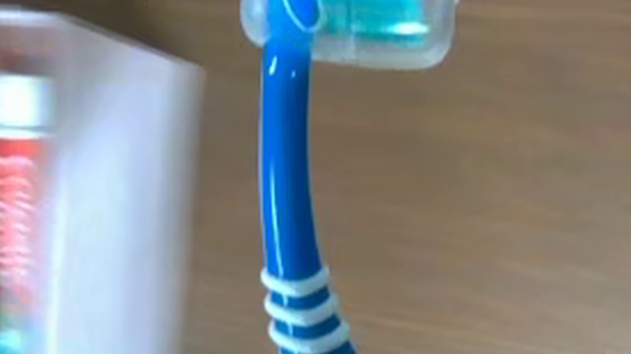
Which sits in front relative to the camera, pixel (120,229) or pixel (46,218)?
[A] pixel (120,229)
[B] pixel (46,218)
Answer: [B]
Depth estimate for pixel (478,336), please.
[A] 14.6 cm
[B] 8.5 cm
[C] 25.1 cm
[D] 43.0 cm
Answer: [C]
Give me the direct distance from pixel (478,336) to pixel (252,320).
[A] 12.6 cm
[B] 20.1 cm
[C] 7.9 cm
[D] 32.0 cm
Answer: [C]
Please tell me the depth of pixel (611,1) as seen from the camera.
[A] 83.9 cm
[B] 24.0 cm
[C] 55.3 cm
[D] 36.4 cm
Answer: [B]
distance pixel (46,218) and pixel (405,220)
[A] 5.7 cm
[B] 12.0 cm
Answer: [B]
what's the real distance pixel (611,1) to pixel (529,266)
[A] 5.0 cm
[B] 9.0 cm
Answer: [B]
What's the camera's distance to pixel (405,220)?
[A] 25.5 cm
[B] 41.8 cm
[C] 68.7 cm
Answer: [A]
